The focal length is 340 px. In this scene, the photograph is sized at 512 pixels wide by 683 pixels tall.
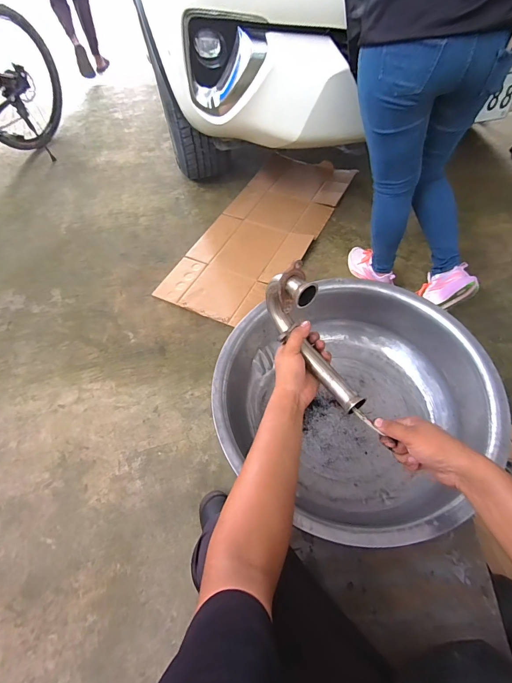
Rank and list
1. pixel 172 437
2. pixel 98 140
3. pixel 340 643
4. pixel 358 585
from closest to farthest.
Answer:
pixel 340 643 < pixel 358 585 < pixel 172 437 < pixel 98 140

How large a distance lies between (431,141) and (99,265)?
1.354 metres

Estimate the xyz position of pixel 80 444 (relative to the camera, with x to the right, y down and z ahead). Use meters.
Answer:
(-0.566, 0.334, 1.123)

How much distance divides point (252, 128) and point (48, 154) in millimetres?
1529

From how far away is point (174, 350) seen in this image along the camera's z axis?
51.02 inches

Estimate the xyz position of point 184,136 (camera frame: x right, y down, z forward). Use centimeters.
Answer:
(-30.4, -87.7, 147.4)

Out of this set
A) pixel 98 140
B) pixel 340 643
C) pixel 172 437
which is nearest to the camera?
pixel 340 643

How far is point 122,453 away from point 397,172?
1205mm

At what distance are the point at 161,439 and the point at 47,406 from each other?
1.446 feet

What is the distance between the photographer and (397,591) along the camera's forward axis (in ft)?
1.849

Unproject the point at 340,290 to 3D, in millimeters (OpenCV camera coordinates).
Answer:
(189, -112, 752)

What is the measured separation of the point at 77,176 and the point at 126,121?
2.108 ft

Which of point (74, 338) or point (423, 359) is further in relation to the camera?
point (74, 338)

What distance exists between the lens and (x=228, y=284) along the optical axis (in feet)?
4.780

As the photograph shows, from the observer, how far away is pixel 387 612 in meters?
0.548

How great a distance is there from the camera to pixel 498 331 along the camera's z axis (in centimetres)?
125.2

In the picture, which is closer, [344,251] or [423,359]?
[423,359]

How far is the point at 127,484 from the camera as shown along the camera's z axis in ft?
3.415

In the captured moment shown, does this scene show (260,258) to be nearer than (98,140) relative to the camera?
Yes

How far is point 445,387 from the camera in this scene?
68.3 centimetres

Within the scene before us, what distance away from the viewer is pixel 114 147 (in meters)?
2.126

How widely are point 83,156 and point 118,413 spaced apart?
68.78 inches

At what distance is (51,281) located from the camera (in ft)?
4.955
